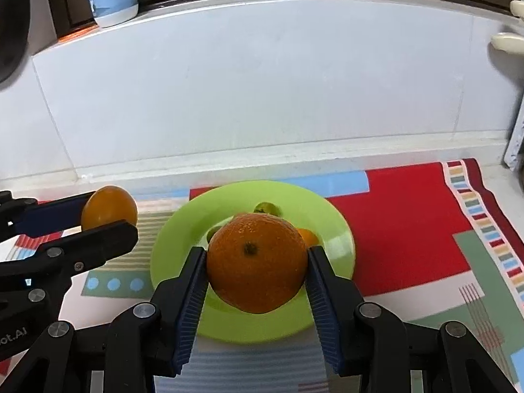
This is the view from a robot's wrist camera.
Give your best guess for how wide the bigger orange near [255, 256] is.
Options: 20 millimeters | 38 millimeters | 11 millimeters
38 millimeters
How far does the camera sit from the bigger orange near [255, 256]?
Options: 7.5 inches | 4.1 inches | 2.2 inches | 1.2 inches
4.1 inches
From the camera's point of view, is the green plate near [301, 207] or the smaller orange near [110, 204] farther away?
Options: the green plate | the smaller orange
the green plate
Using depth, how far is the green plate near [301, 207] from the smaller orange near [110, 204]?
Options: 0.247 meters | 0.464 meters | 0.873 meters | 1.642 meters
0.247 meters
